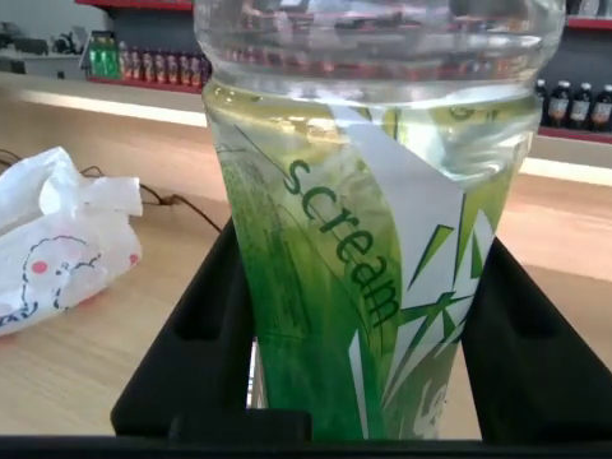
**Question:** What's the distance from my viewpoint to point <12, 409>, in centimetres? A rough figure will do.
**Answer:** About 30cm

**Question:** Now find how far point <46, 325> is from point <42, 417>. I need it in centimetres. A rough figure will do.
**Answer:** About 11cm

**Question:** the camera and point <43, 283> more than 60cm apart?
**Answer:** No

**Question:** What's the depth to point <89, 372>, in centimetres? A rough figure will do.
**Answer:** About 33cm

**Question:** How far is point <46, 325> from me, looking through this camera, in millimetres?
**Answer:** About 379mm

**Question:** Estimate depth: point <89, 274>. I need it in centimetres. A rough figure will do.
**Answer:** About 41cm

